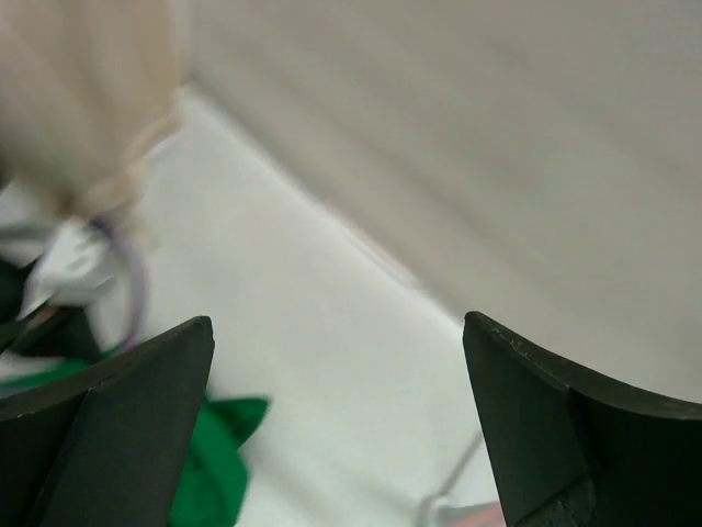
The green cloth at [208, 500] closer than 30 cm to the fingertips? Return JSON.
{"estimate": false}
